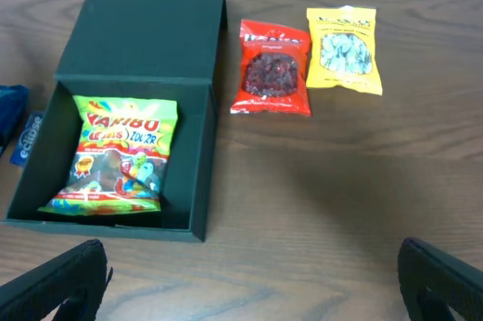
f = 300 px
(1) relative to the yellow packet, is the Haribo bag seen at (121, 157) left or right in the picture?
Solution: Left.
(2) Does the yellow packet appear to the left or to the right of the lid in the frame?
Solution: Right.
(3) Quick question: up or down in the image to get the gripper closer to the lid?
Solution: Up.
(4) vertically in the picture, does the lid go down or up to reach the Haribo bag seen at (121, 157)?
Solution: Down.
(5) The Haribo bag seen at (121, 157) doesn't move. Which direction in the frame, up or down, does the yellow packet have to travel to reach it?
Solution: Down.
